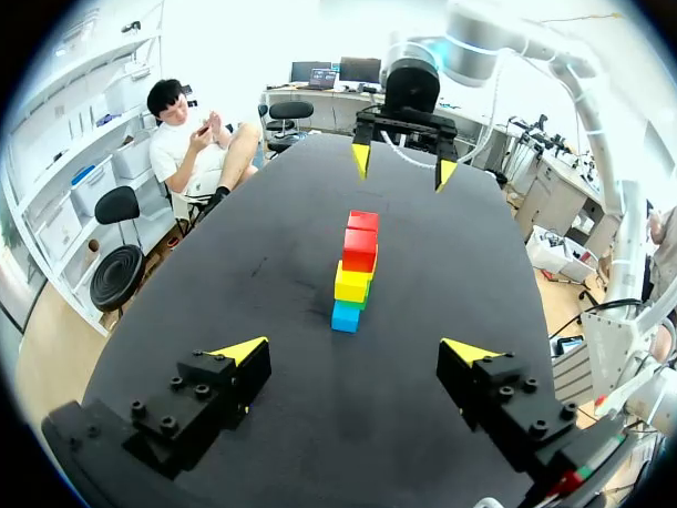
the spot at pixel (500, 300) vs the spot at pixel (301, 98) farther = the spot at pixel (301, 98)
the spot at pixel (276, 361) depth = 0.25 meters
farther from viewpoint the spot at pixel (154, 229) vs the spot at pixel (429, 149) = the spot at pixel (429, 149)
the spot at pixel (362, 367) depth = 0.25 meters
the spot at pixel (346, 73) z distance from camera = 2.29 meters
